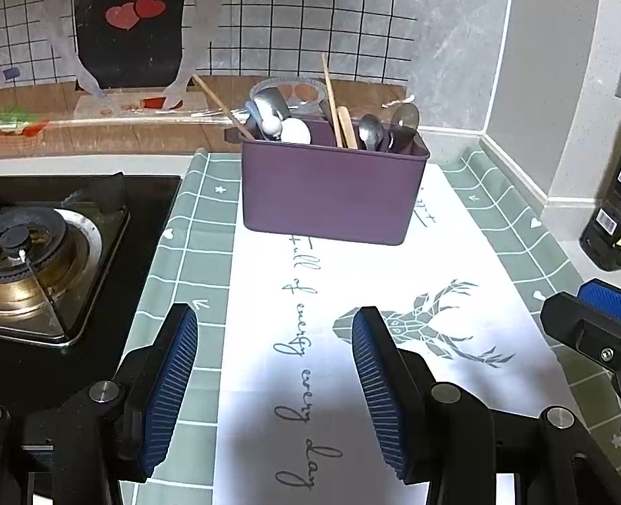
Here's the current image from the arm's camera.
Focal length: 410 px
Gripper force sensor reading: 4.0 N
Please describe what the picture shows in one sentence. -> The picture shows a kitchen counter viewed between black gripper fingers with blue ridged pads, with a purple container of utensils on a white printed cloth over a green-and-white mat, beside a gas stove.
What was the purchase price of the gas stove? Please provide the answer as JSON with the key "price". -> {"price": "cannot be determined from the photo"}
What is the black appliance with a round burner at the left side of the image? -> A gas stove.
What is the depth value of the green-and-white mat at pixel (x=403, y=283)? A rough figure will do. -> 40 cm
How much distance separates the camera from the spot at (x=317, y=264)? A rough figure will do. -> 41 cm
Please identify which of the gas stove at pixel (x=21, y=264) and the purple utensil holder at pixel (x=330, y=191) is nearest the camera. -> the gas stove
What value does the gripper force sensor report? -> 4.0 N
